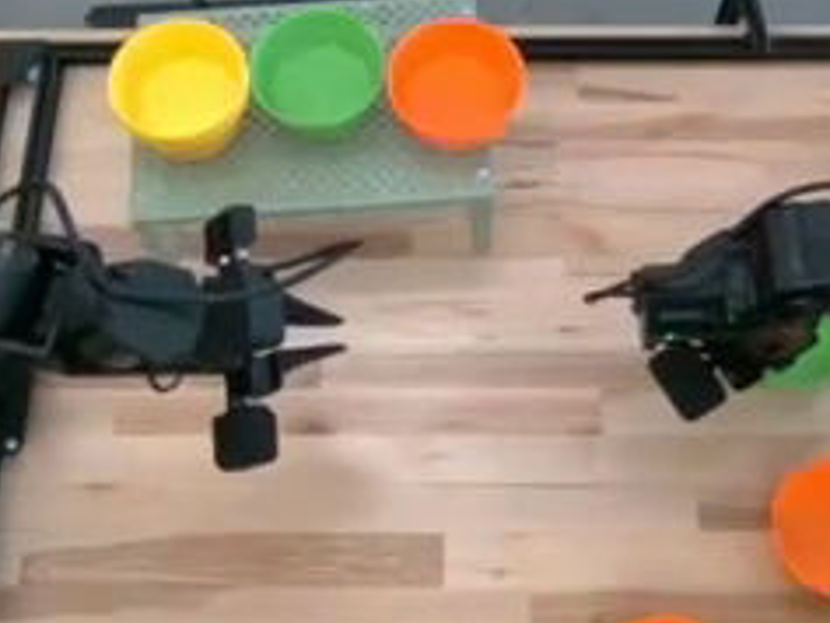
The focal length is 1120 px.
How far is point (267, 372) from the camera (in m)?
0.786
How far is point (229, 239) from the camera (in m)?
0.795
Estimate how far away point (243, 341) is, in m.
0.722
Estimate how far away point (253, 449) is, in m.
0.754
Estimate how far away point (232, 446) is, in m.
0.759
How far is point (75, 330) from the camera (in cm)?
69.5
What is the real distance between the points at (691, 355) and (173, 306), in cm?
43.7
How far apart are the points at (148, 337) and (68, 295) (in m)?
0.071
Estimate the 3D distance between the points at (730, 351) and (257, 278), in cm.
40.4
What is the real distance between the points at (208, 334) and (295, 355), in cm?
8.6
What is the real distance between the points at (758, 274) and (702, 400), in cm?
17.5
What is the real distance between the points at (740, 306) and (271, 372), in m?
0.334
